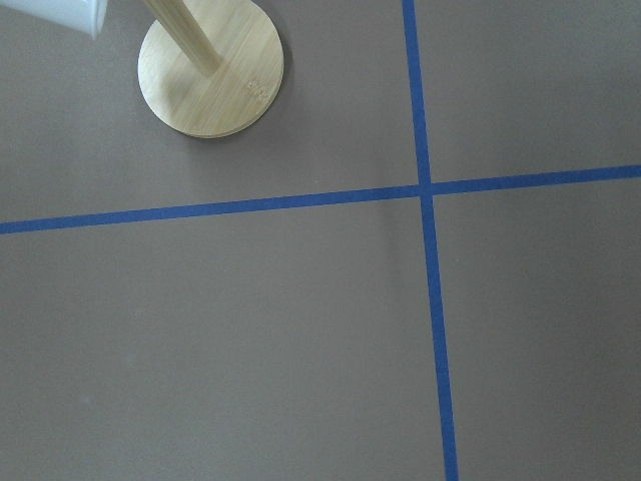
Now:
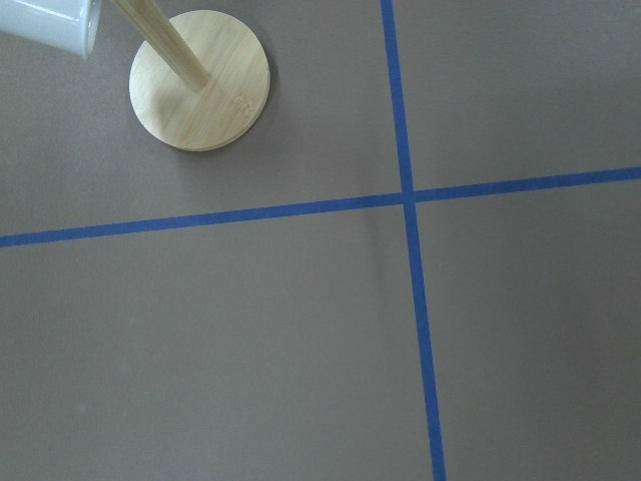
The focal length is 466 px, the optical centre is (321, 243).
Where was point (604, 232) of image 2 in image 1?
[627, 230]
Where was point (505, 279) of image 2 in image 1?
[524, 276]
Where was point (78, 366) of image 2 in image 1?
[83, 357]
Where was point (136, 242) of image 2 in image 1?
[144, 230]
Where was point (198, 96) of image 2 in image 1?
[210, 81]
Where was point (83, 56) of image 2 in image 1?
[92, 36]
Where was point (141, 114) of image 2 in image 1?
[150, 99]
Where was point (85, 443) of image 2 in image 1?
[89, 435]
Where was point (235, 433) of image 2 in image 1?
[243, 428]
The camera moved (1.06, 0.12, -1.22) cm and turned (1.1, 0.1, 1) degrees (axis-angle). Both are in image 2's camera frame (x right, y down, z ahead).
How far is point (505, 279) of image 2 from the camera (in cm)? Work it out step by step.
Same point in image 1: (524, 276)
Lens distortion: small
Corrected for the turn = (524, 276) rotated by (-1.1, -0.1, -1) degrees = (524, 281)
Disparity in x = 524 - 505 = 19 px
Pixels from centre = 524 - 321 = 203 px
Depth = (focal length · move right - pixels from centre · move ahead) / disparity = (466 · 1.06 - 203 · (-1.22)) / 19 = (493.96 - (-247.66)) / 19 = 741.62 / 19 = 39.0 cm
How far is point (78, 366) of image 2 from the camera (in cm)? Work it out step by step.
Same point in image 1: (83, 357)
Lens distortion: small
Corrected for the turn = (83, 357) rotated by (-1.1, -0.1, -1) degrees = (83, 371)
Disparity in x = 83 - 78 = 5 px, too small to triangulate
Depth ≈ 41.4 cm
